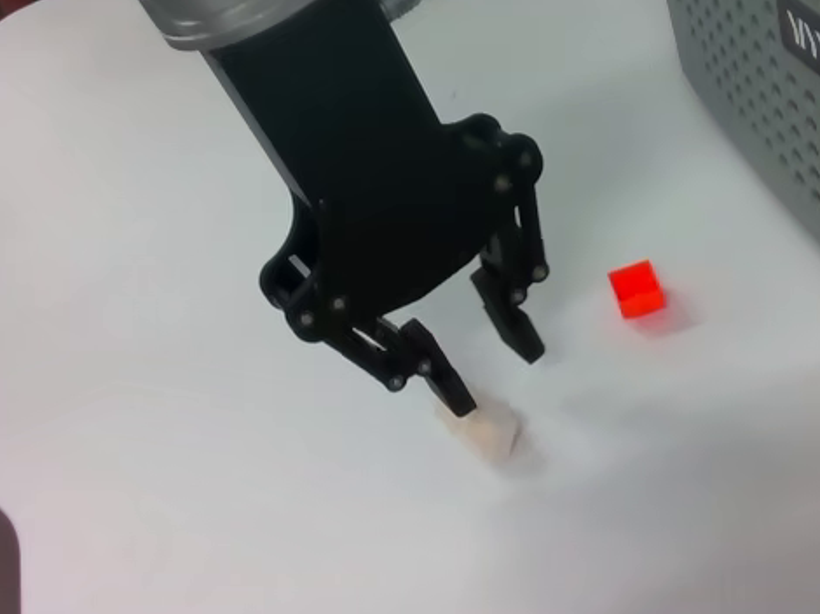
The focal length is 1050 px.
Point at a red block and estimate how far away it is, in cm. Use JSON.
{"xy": [639, 292], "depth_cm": 36.8}
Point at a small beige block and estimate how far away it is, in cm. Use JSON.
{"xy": [489, 435], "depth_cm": 34.6}
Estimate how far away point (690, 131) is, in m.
0.435
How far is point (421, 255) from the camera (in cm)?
26.8
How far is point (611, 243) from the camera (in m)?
0.406
